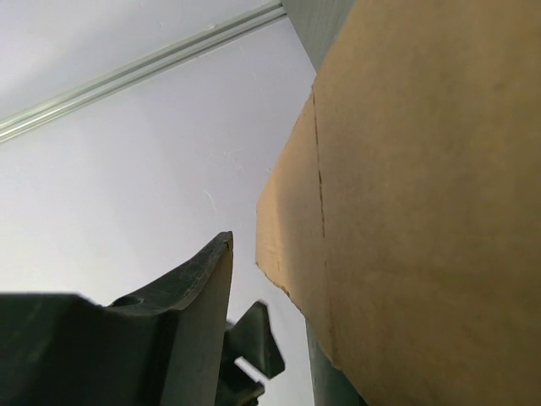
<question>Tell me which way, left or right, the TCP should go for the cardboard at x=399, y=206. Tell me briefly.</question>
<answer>Relative to the end effector, the cardboard at x=399, y=206 falls on the right.</answer>
